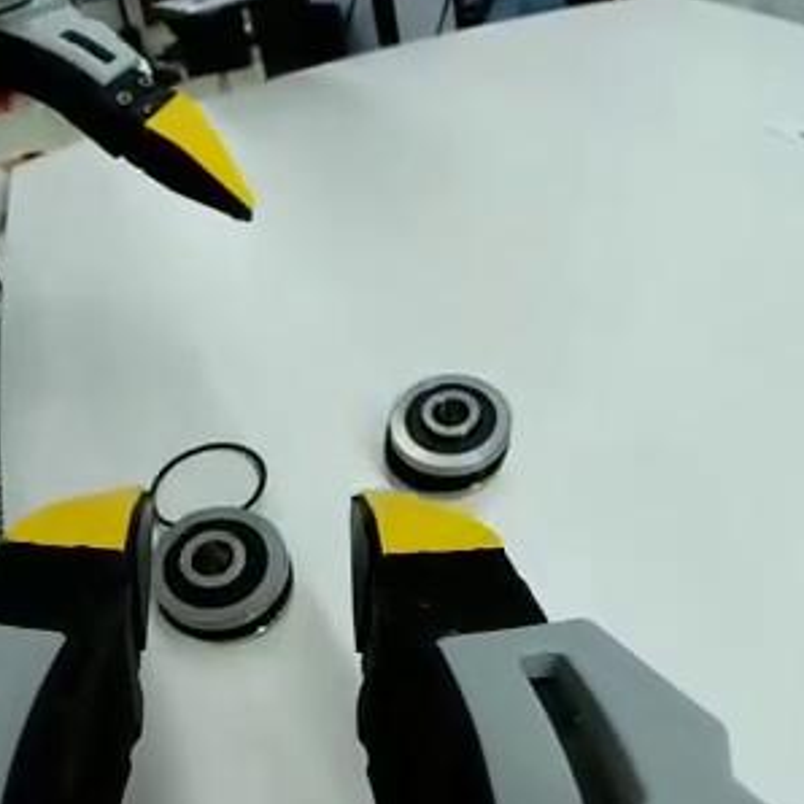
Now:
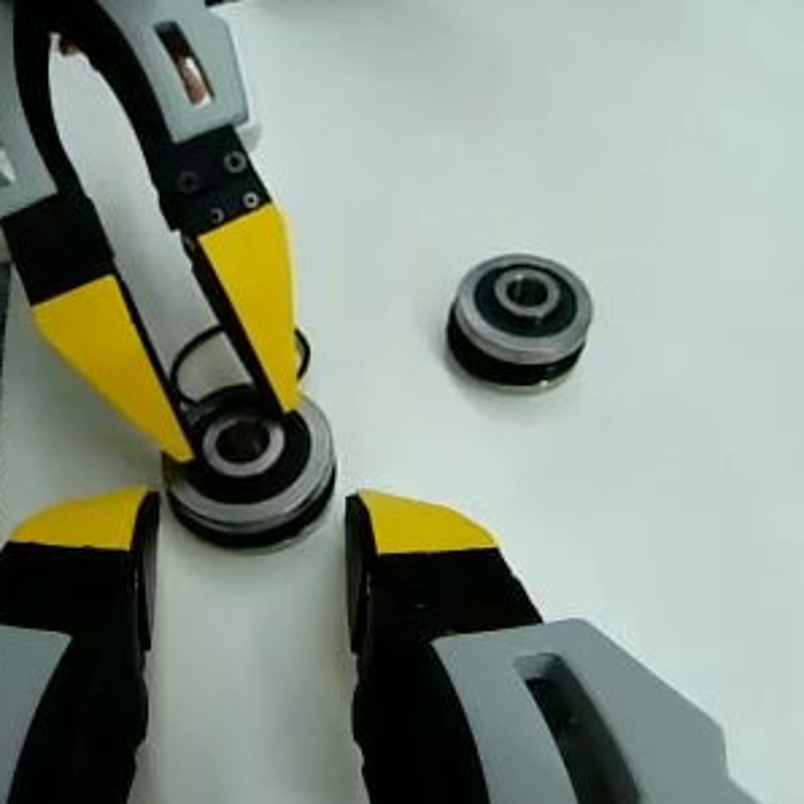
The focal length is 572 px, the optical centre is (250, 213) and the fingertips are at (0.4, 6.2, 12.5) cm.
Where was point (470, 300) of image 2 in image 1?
[401, 425]
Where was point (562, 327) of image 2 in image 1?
[486, 438]
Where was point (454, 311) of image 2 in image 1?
[389, 433]
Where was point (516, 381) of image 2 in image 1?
[450, 488]
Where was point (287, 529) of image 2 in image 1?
[254, 624]
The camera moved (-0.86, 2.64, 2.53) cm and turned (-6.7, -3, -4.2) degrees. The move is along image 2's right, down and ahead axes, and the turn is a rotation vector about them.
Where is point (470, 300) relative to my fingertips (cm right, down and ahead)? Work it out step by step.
In image 1: (401, 425)
Lens distortion: too large to triangulate
Depth ≈ 15.4 cm
Right of the camera ≈ 6.3 cm
Down from the camera ≈ 2.5 cm
Offset = (right, down, depth) − fingertips = (6.3, 2.5, 15.4) − (0.4, 6.2, 12.5) = (5.9, -3.7, 2.9) cm
Would the fingertips close on that exact spot? no
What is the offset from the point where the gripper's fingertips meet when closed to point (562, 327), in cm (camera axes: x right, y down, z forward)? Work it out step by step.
In image 1: (486, 438)
Lens distortion: too large to triangulate
Depth ≈ 13.9 cm
Right of the camera ≈ 8.6 cm
Down from the camera ≈ 3.1 cm
Offset = (right, down, depth) − fingertips = (8.6, 3.1, 13.9) − (0.4, 6.2, 12.5) = (8.2, -3.1, 1.4) cm
Would the fingertips close on that exact spot? no
